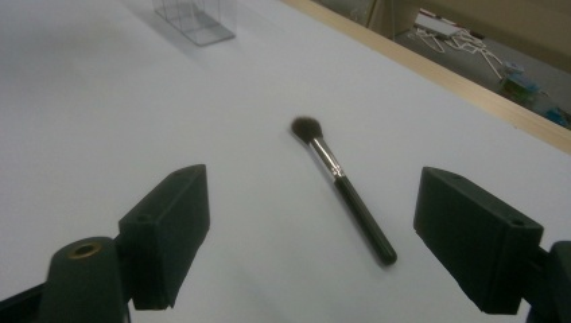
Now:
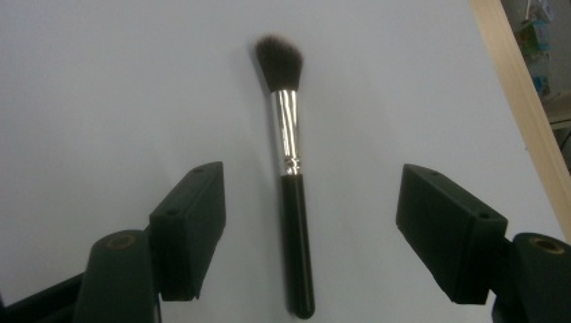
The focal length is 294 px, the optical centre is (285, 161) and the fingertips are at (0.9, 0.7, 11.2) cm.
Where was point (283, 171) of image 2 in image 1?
[333, 179]
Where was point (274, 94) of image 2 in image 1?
[310, 145]
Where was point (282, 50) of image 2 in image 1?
[304, 120]
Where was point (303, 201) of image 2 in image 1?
[354, 191]
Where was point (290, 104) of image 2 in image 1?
[321, 144]
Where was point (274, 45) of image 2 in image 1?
[299, 120]
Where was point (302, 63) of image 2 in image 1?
[319, 124]
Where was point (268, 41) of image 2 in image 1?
[296, 119]
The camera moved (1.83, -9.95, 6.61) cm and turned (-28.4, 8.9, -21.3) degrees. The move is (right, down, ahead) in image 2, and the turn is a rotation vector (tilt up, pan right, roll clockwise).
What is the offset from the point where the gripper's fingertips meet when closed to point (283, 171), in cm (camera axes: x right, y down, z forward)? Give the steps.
Match in image 1: (333, 179)
Lens distortion: small
With the camera's turn undone = (333, 179) rotated by (28.4, -8.9, 21.3) degrees = (307, 38)
Shift in y = 38 − 171 = -133 px
Pixels from centre = 38 − 161 = -123 px
Depth = (focal length × move down − pixels from centre × move ahead) / shift = (294 × (-9.95) − (-123) × 6.61) / (-133) = (-2925.3 − (-813.03)) / (-133) = -2112.27 / (-133) = 15.9 cm
Right of the camera = (x − centre x) × depth / focal length = (283 − 285) × 15.9 / 294 = -0.1 cm
Down from the camera = (y − centre y) × depth / focal length = (171 − 161) × 15.9 / 294 = 0.5 cm
Offset = (right, down, depth) − fingertips = (-0.1, 0.5, 15.9) − (0.9, 0.7, 11.2) = (-1.0, -0.2, 4.7) cm
Between the fingers? no
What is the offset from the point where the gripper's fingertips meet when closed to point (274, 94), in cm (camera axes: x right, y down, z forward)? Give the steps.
Match in image 1: (310, 145)
Lens distortion: small
With the camera's turn undone = (310, 145) rotated by (28.4, -8.9, 21.3) degrees = (300, -12)
Shift in y = -12 − 94 = -106 px
Pixels from centre = -12 − 161 = -173 px
Depth = (focal length × move down − pixels from centre × move ahead) / shift = (294 × (-9.95) − (-173) × 6.61) / (-106) = (-2925.3 − (-1143.53)) / (-106) = -1781.77 / (-106) = 16.8 cm
Right of the camera = (x − centre x) × depth / focal length = (274 − 285) × 16.8 / 294 = -0.6 cm
Down from the camera = (y − centre y) × depth / focal length = (94 − 161) × 16.8 / 294 = -3.8 cm
Offset = (right, down, depth) − fingertips = (-0.6, -3.8, 16.8) − (0.9, 0.7, 11.2) = (-1.5, -4.5, 5.6) cm
Between the fingers? no
